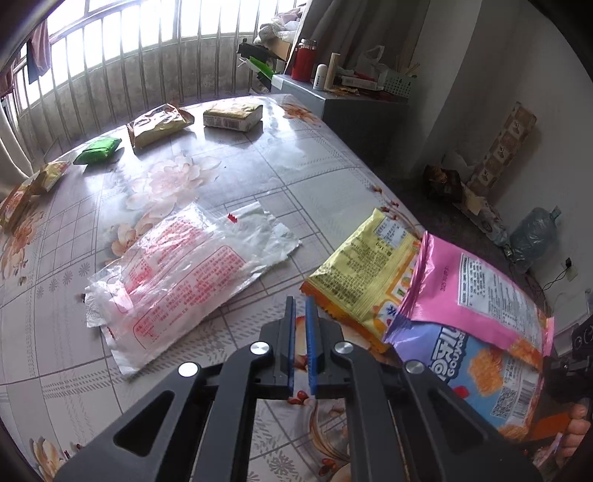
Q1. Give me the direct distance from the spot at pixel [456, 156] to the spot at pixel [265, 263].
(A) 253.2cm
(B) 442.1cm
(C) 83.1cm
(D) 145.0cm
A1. (D)

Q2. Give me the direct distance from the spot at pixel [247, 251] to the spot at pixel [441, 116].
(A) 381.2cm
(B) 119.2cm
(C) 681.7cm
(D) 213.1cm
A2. (B)

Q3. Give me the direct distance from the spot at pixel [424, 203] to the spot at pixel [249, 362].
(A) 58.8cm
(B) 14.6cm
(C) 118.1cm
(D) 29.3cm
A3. (C)

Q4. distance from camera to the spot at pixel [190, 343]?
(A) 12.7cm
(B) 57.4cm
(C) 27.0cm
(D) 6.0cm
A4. (A)

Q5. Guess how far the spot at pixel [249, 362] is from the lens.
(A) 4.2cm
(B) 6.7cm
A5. (B)

